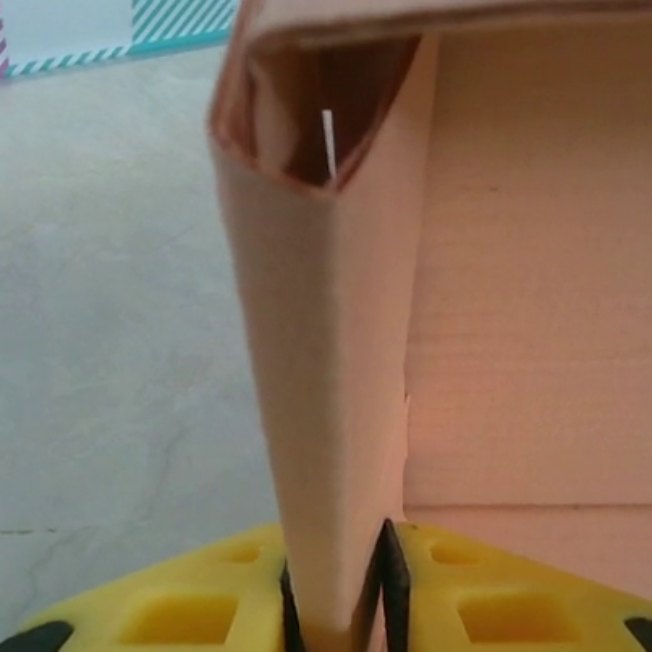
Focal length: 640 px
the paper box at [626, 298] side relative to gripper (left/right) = Right.
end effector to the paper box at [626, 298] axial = 0.04 m.
